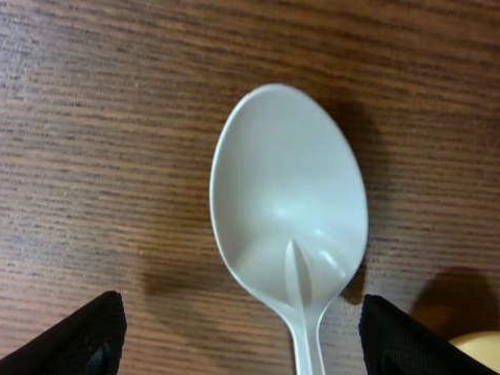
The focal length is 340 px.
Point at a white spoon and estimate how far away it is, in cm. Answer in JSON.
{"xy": [288, 191], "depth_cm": 8.2}
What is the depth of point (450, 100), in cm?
8.1
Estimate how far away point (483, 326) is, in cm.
10.4
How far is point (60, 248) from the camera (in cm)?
9.9
